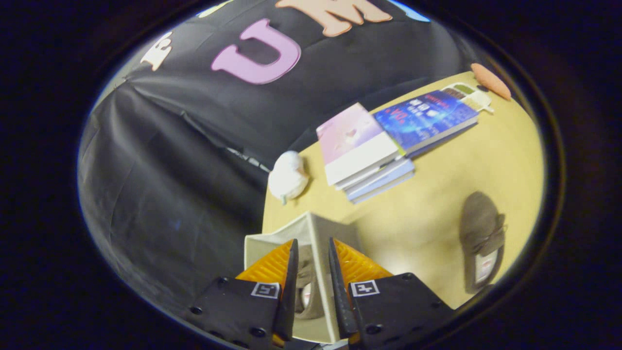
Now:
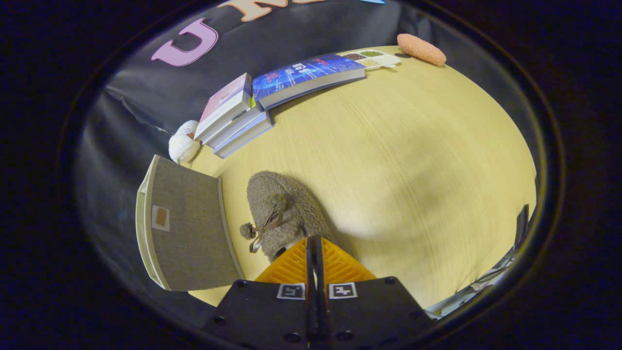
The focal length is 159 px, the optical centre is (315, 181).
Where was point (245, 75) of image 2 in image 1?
[359, 106]
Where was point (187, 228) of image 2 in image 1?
hidden
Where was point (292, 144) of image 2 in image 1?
[443, 198]
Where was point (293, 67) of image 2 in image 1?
[414, 105]
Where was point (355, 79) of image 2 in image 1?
[472, 125]
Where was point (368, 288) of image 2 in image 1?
on the gripper
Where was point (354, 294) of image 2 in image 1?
on the gripper
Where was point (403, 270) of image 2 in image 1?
out of view
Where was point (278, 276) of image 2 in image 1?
on the gripper
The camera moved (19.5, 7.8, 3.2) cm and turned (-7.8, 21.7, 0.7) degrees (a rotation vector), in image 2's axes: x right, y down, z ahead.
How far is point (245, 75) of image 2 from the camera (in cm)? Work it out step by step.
Same point in image 1: (359, 106)
Lens distortion: too large to triangulate
Estimated depth ≈ 36.7 cm
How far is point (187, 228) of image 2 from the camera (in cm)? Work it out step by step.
Same point in image 1: hidden, so can't triangulate
Estimated depth ≈ 18.8 cm
